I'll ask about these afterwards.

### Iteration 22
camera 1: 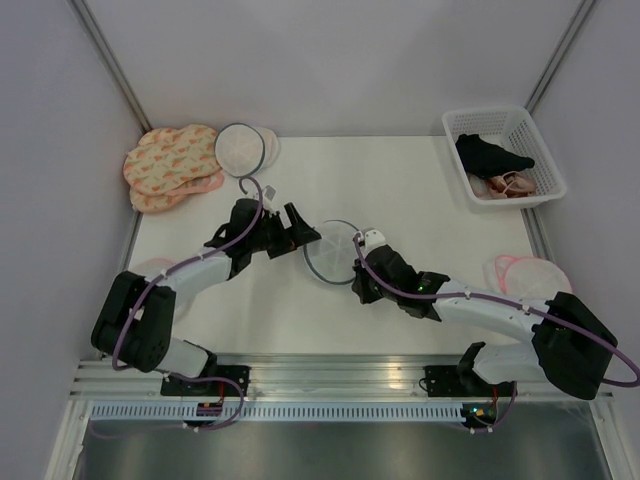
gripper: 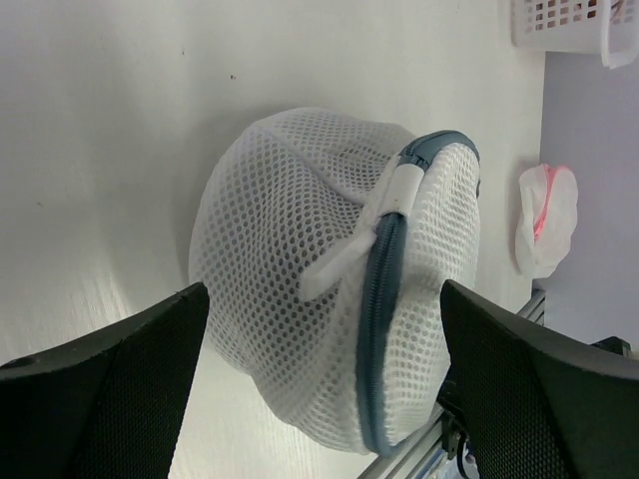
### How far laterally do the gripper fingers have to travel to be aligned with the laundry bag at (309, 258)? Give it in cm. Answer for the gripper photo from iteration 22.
left: 0.4cm


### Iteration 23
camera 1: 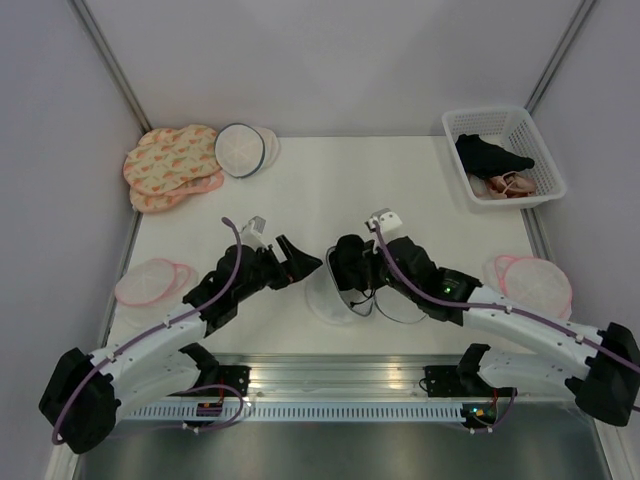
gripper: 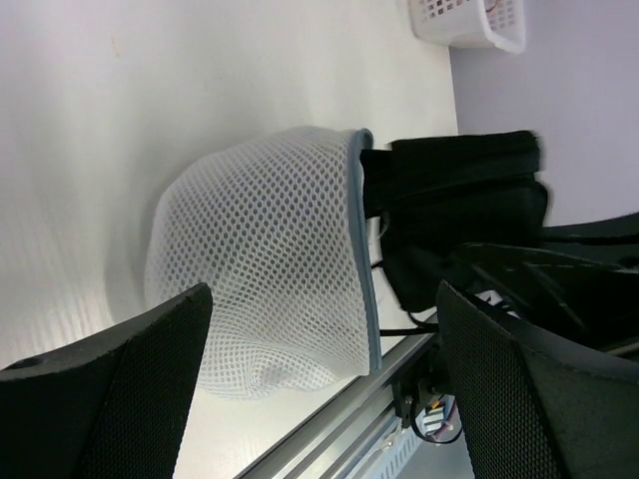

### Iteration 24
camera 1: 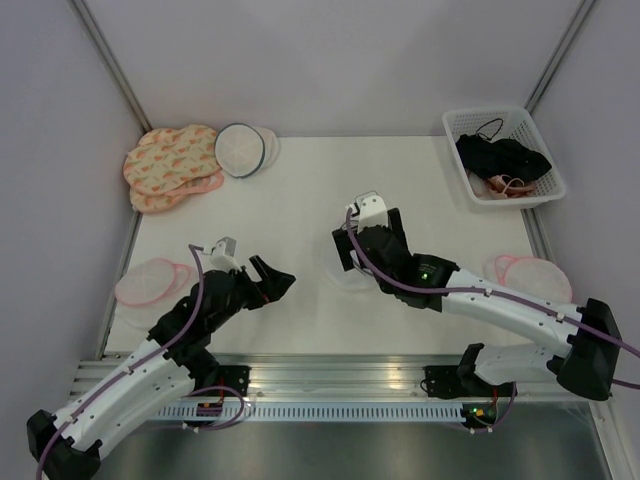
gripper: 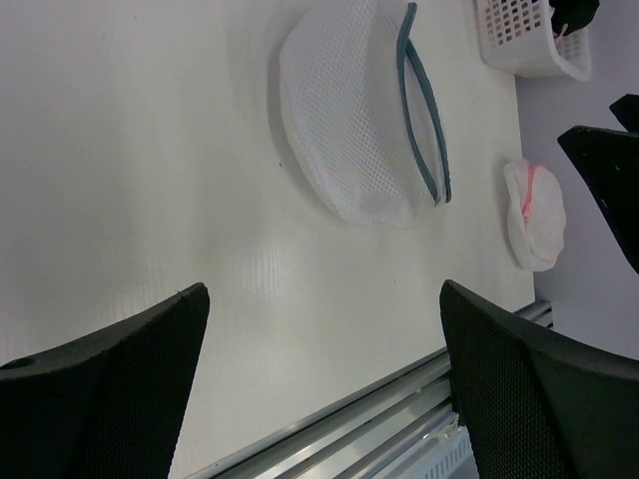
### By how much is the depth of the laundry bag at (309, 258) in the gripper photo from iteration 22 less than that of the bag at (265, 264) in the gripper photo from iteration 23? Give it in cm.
5.5cm

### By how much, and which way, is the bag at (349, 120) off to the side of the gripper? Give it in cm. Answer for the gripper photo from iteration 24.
right: 1.9cm

